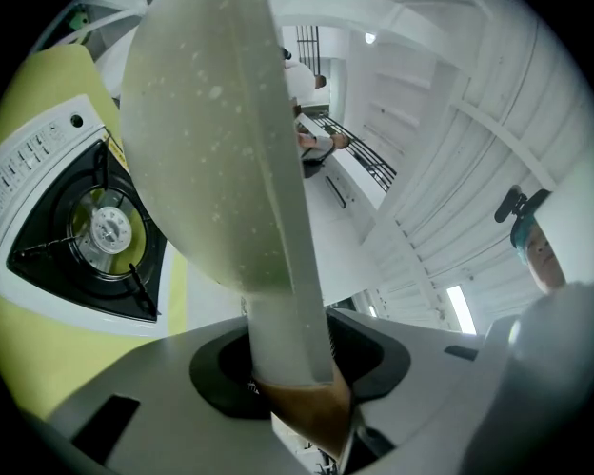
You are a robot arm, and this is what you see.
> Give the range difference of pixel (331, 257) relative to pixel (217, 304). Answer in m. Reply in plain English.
Seen from the camera, pixel (331, 257) lies further off than pixel (217, 304) by about 1.9 metres.
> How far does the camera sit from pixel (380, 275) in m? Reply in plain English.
Pixel (380, 275) appears at a camera distance of 3.1 metres.
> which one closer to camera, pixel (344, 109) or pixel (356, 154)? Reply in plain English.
Of pixel (344, 109) and pixel (356, 154), nearest the camera position is pixel (356, 154).
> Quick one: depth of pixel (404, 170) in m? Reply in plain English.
From the lens, pixel (404, 170) is about 1.5 metres away.
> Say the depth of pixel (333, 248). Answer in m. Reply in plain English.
From the lens, pixel (333, 248) is about 3.4 metres away.
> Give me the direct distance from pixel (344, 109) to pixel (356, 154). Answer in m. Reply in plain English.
The direct distance between pixel (344, 109) and pixel (356, 154) works out to 3.6 metres.
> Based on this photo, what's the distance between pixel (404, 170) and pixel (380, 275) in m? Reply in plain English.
Pixel (380, 275) lies at a distance from pixel (404, 170) of about 2.4 metres.
